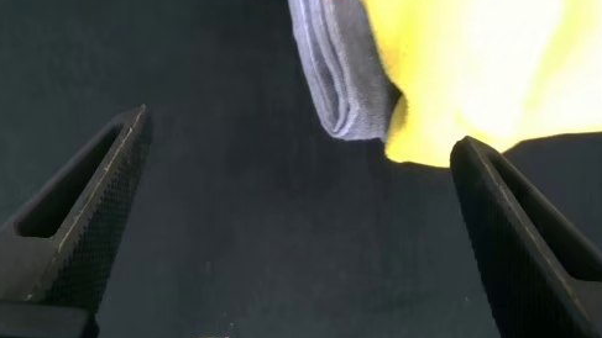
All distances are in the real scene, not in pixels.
<question>So how far is the point at (114, 164) from the point at (439, 305)? Round it.</question>
<answer>32 centimetres</answer>
<question>Which is nearer to us in this shot, the point at (104, 225) or the point at (554, 3)?</question>
<answer>the point at (104, 225)</answer>
<question>Kindly provide the distance between the point at (80, 142) and the point at (104, 225). Round it.</question>
<answer>18 centimetres</answer>
<question>what is distance of the point at (114, 164) to the camera
Round it.</question>
<answer>9 centimetres</answer>
<question>What distance is the point at (126, 90) from the camera at? Round it.</question>
<answer>24 centimetres</answer>
